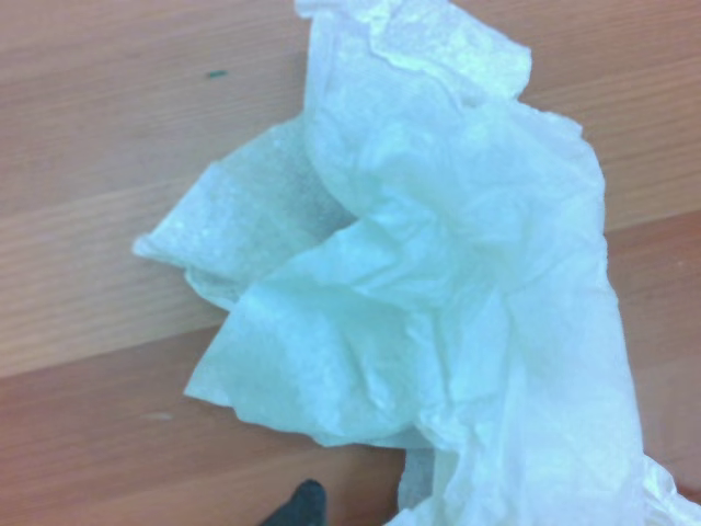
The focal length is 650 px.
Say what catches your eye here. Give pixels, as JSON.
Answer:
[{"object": "wrinkled tissue", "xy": [439, 275]}]

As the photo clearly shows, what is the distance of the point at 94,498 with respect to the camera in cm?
17.5
